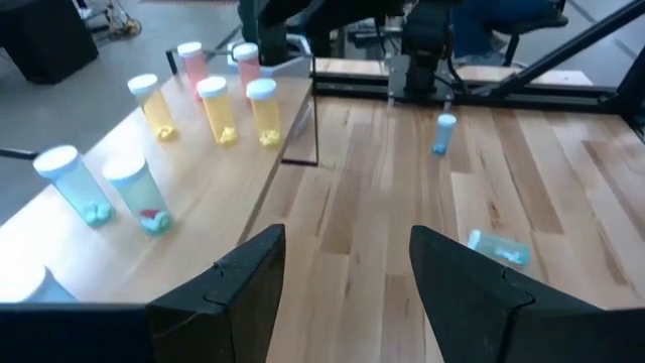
Move the jaws to point at the pink white-capped bottle at (188, 50): how far each way?
A: right: 16.0 cm, up: 7.1 cm
B: right: 16.0 cm, down: 7.1 cm
C: left: 16.0 cm, up: 7.1 cm
D: left: 16.0 cm, down: 7.1 cm
C
Estimate how far the white cap at (56, 161) sits to the left or right of the gripper tips.
A: left: 19.3 cm
B: right: 19.3 cm
A
Where's the yellow medicine bottle at (212, 86) relative to you, gripper frame, all three ways?
A: left: 11.2 cm, down: 3.8 cm, forward: 20.8 cm
B: right: 11.2 cm, up: 3.8 cm, forward: 20.8 cm
C: left: 11.2 cm, up: 3.8 cm, forward: 20.8 cm
D: right: 11.2 cm, down: 3.8 cm, forward: 20.8 cm
C
